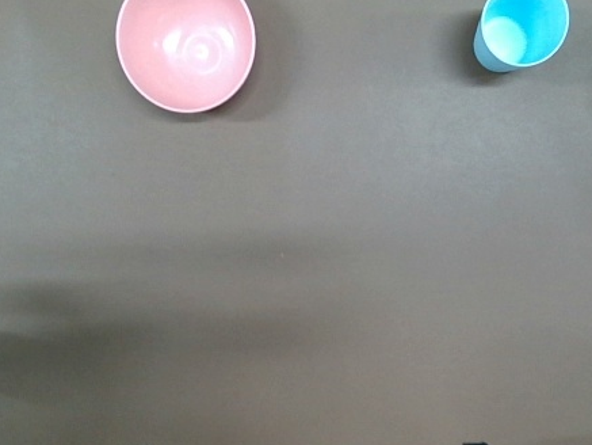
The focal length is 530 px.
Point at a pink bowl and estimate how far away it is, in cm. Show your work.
Pixel: (186, 41)
Endpoints: (117, 38), (255, 38)
Apparent span = 255 − 117 = 138 px
True span ≈ 13.3 cm
Distance = focal length × true span / apparent span = 530 × 13.3 / 138 = 51.1 cm
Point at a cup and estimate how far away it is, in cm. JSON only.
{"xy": [523, 26], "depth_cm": 52.1}
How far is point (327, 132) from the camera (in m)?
0.554
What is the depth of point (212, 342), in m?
0.595
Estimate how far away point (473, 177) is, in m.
0.556
